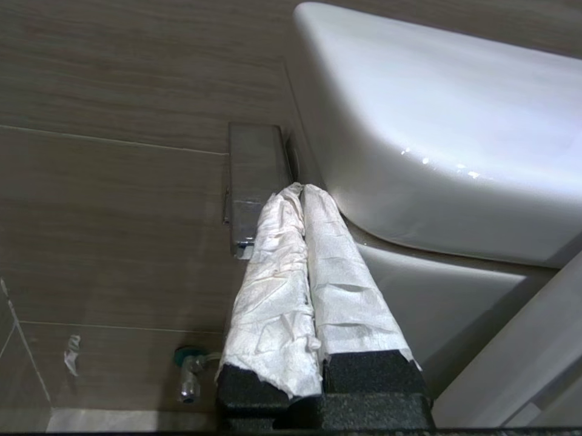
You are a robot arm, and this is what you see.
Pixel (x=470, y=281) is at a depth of 14 centimetres.
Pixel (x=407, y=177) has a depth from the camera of 12 centimetres.
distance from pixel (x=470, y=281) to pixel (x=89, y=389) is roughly 70 centimetres
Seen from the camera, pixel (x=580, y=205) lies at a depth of 12 centimetres.
